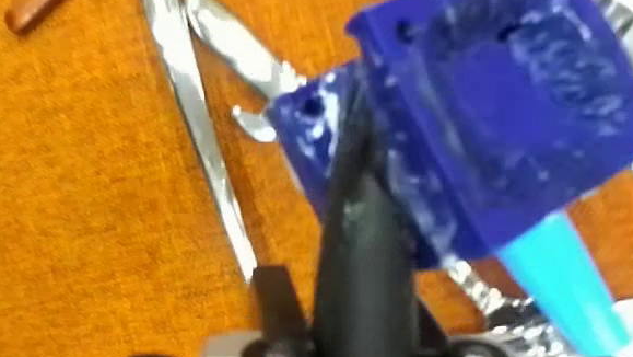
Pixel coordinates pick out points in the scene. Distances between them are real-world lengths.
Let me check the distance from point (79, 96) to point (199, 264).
8.0 cm
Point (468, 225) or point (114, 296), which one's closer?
Point (468, 225)
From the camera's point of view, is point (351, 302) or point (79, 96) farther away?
Point (79, 96)
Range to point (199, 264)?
29.2 cm
